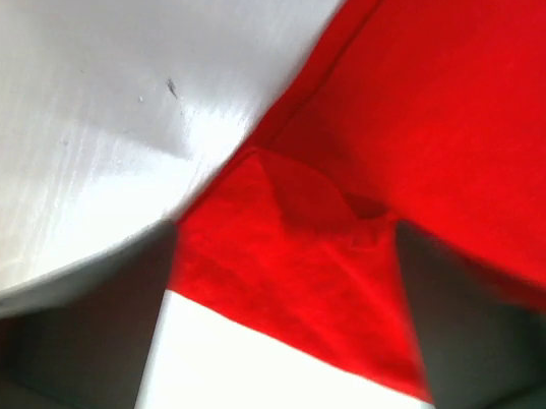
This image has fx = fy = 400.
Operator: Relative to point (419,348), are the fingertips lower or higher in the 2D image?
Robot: In the 2D image, the fingertips appear higher than point (419,348).
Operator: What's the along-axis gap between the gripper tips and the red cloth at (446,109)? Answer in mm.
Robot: Around 49 mm to go.
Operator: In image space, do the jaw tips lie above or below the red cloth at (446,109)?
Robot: The jaw tips appear below the red cloth at (446,109) in the photo.
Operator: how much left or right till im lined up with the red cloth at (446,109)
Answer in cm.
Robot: It's 7.3 cm right.
